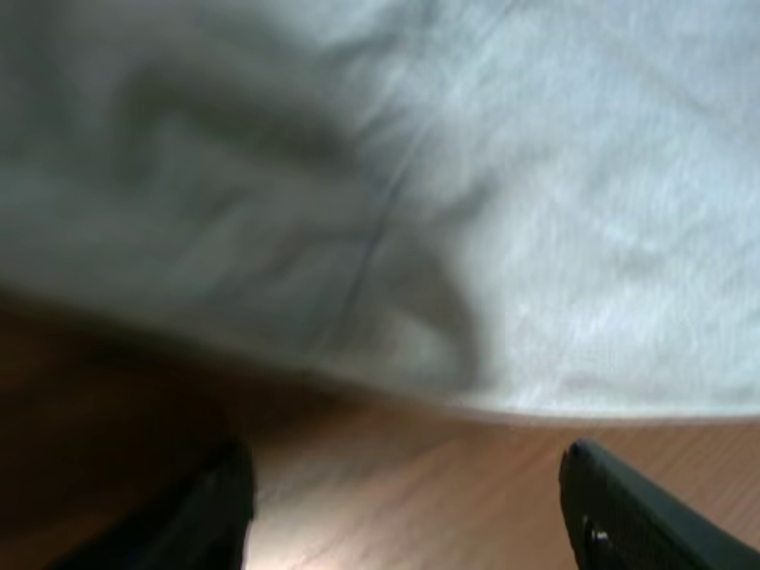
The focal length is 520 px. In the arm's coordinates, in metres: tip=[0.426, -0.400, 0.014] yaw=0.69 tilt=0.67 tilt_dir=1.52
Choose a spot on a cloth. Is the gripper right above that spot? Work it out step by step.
Cloth: pixel (475, 205)
Spot straight below the gripper: (366, 444)
Gap right in the image ≈ 0.028 m
Gap up in the image ≈ 0.054 m
Image right, in the arm's axes = (cos(yaw), sin(yaw)) = (cos(0.69), sin(0.69)) = (0.771, 0.637)
Image up, in the arm's axes = (-sin(yaw), cos(yaw)) = (-0.637, 0.771)
Move = gap right × image right + gap up × image up = 0.028 × (0.771, 0.637) + 0.054 × (-0.637, 0.771) = (-0.013, 0.059) m
Target = tip + move = (0.426, -0.400) + (-0.013, 0.059) = (0.413, -0.341) m
Distance to move = √((-0.013)² + 0.059²) = 0.060 m
Lined up (within 0.02 m)? 0.060 ≥ 0.02, so no
